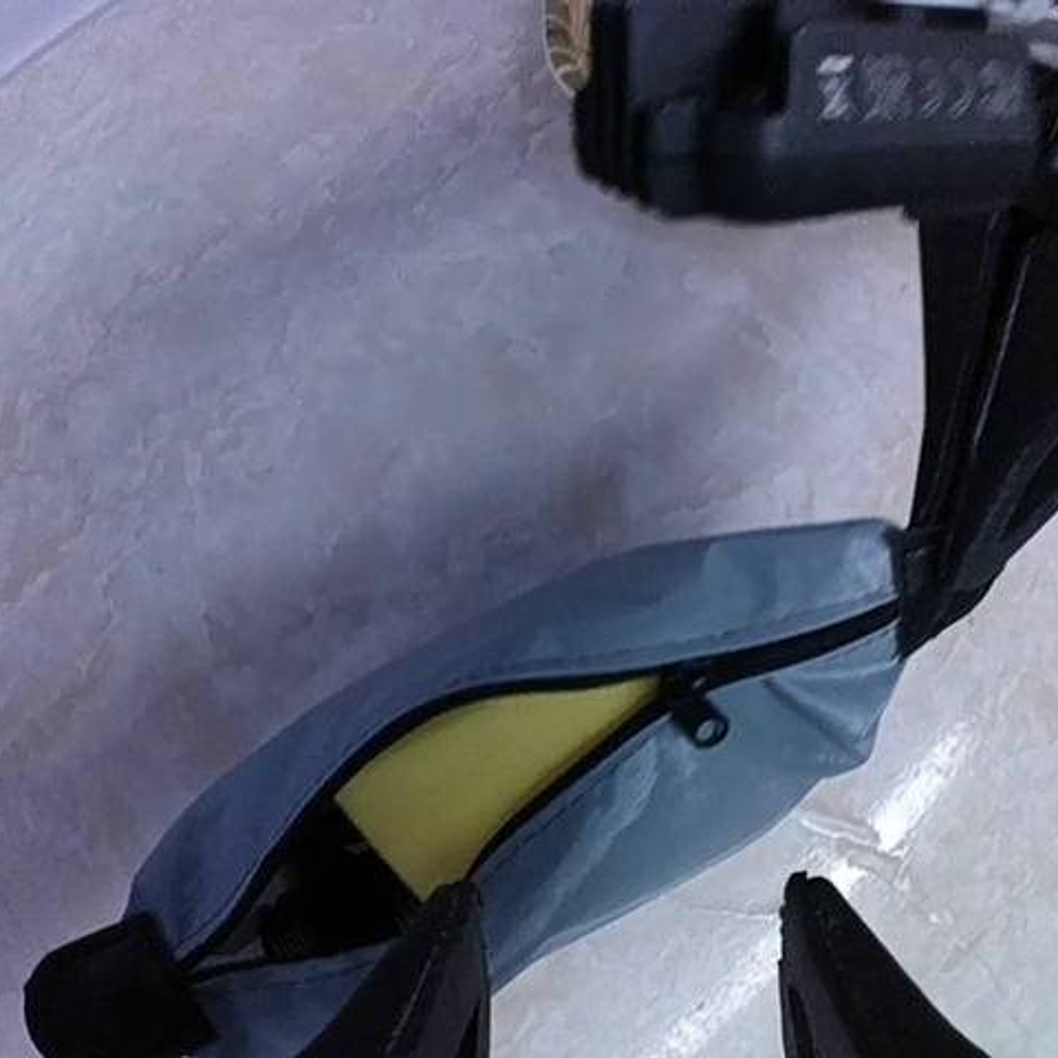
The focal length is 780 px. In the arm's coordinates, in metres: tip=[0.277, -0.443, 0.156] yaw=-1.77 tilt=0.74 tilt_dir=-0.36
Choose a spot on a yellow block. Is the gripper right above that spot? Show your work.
Yellow block: pixel (437, 794)
Spot straight below the gripper: (598, 865)
Offset right in the picture ≈ -0.029 m
Offset up in the picture ≈ 0.014 m
Picture right, in the arm's axes = (cos(yaw), sin(yaw)) = (cos(-1.77), sin(-1.77)) = (-0.198, -0.980)
Picture up, in the arm's axes = (-sin(yaw), cos(yaw)) = (0.980, -0.198)
Move = offset right * picture right + offset up * picture up = -0.029 * (-0.198, -0.980) + 0.014 * (0.980, -0.198) = (0.019, 0.026) m
Goal = tip + move = (0.277, -0.443) + (0.019, 0.026) = (0.296, -0.417) m
Distance to move = sqrt(0.019^2 + 0.026^2) = 0.032 m
Lined up (within 0.02 m)? 0.032 >= 0.02, so no
